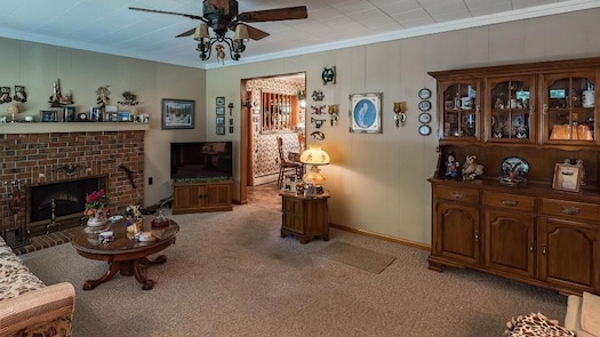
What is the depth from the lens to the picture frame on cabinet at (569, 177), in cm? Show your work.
Opposite edges: (553, 177), (582, 177)
Physical span parallel to the image plane ≈ 25.9 cm
Apparent span = 582 − 553 = 29 px
Focal length ≈ 330 px
Depth = focal length × physical span ÷ apparent span = 330 × 25.9 ÷ 29 = 294.7 cm
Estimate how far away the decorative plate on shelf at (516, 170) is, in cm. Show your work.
Opposite edges: (500, 168), (529, 168)
Physical span parallel to the image plane ≈ 29.7 cm
Apparent span = 529 − 500 = 29 px
Depth = focal length × physical span ÷ apparent span = 330 × 29.7 ÷ 29 = 338.0 cm
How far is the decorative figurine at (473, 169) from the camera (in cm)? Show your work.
Opposite edges: (472, 155), (472, 180)
Physical span parallel to the image plane ≈ 27.0 cm
Apparent span = 180 − 155 = 25 px
Depth = focal length × physical span ÷ apparent span = 330 × 27.0 ÷ 25 = 356.4 cm
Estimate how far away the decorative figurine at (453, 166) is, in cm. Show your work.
Opposite edges: (452, 151), (452, 178)
Physical span parallel to the image plane ≈ 29.3 cm
Apparent span = 178 − 151 = 27 px
Depth = focal length × physical span ÷ apparent span = 330 × 29.3 ÷ 27 = 358.1 cm
